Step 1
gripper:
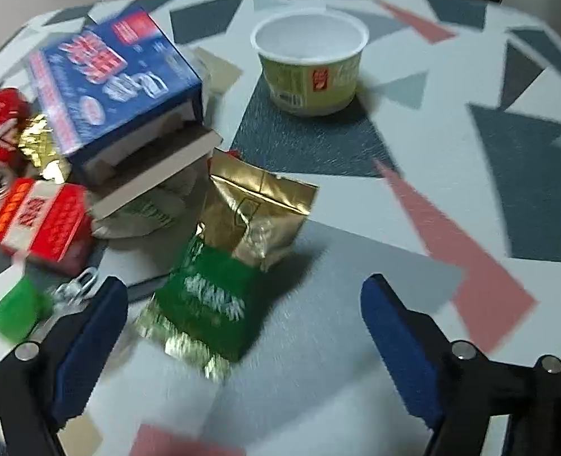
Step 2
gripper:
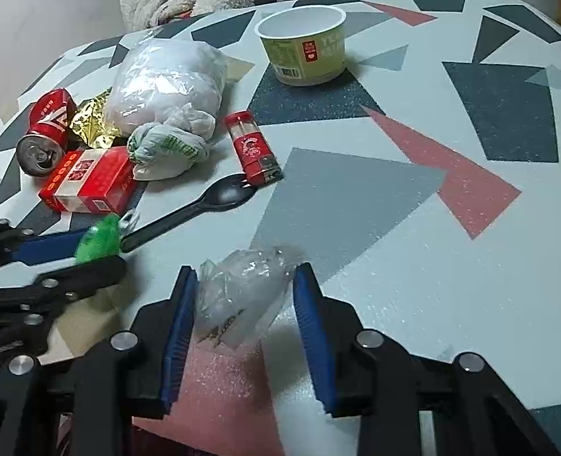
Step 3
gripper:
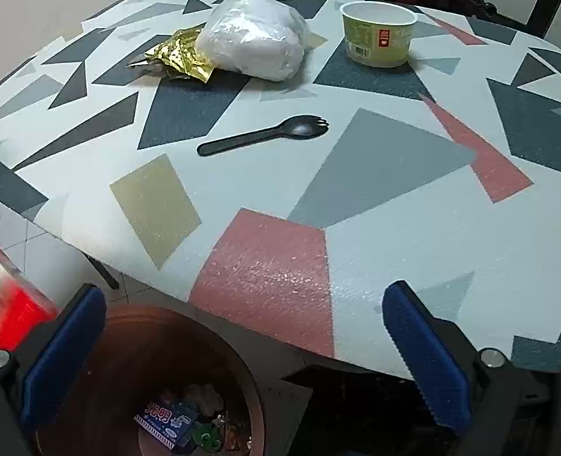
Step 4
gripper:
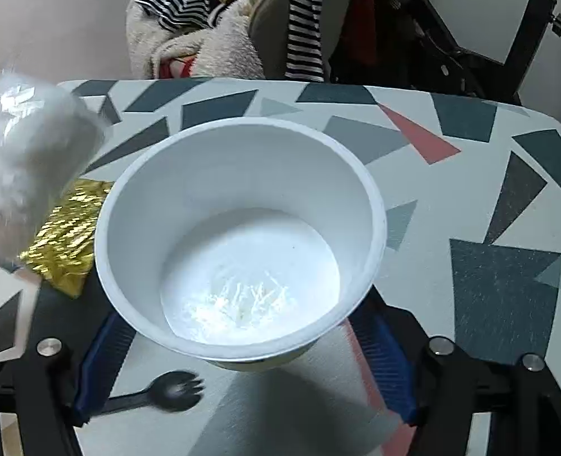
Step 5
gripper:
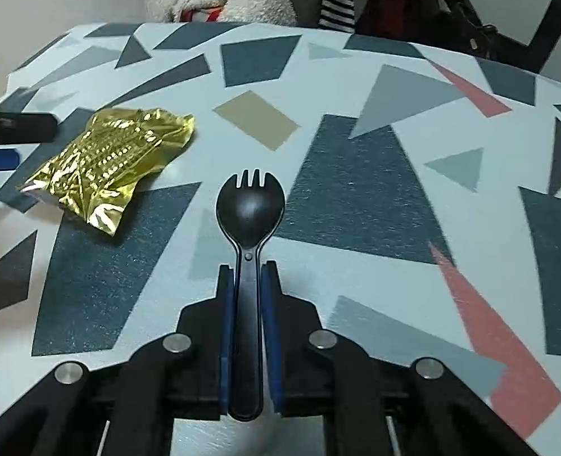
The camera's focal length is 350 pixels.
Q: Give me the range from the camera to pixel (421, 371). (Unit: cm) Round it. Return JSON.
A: {"estimate_cm": 8}
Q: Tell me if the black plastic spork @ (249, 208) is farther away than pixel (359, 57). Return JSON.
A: {"estimate": false}
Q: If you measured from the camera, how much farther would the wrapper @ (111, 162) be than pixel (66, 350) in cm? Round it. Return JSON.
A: {"estimate_cm": 6}
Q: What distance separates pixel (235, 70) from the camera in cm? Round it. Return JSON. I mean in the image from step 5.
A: {"estimate_cm": 36}
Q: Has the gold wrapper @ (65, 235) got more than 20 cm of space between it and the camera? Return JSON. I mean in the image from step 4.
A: {"estimate": true}
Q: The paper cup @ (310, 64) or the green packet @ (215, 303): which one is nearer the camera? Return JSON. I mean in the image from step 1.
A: {"estimate": "green packet"}
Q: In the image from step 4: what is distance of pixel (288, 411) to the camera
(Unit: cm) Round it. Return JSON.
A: {"estimate_cm": 19}
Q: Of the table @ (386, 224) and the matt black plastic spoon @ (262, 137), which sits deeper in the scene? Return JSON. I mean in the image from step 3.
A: {"estimate": "matt black plastic spoon"}
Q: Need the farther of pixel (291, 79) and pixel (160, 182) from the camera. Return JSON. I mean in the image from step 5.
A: {"estimate": "pixel (291, 79)"}
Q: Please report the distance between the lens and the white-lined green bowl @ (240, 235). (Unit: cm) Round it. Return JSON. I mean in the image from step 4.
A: {"estimate_cm": 13}
